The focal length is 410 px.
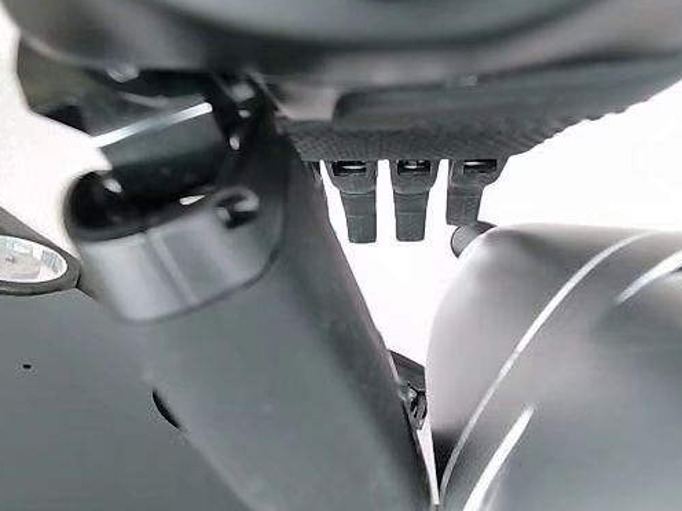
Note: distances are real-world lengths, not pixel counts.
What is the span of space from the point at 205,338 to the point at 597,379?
0.066 m

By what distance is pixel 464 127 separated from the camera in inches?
2.71

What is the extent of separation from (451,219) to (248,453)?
0.428ft

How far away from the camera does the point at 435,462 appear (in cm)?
9.3

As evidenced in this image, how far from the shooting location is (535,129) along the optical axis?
7.0 centimetres

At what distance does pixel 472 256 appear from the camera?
0.133 meters

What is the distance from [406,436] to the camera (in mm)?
88

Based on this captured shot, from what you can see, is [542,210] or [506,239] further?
[542,210]

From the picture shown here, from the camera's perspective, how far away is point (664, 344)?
0.064 m

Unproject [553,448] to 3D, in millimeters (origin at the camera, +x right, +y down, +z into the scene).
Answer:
(36, 33, 66)

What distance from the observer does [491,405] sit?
0.084m

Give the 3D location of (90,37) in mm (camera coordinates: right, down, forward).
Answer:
(-29, -25, 51)

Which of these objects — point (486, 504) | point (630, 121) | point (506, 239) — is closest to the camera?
point (486, 504)

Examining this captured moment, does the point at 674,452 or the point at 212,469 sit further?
the point at 212,469

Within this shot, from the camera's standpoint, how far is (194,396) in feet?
0.215

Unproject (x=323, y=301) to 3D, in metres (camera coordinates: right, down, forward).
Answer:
(-0.003, 0.008, 0.068)

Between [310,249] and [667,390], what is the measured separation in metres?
0.059

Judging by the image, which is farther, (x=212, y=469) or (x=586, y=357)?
(x=212, y=469)

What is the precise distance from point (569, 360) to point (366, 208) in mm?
103

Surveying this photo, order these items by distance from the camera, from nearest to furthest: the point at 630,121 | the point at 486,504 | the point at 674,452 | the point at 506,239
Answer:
the point at 674,452, the point at 486,504, the point at 506,239, the point at 630,121

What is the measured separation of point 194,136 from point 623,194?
522mm

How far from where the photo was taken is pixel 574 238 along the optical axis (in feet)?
0.340

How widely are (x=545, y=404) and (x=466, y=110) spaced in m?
0.054
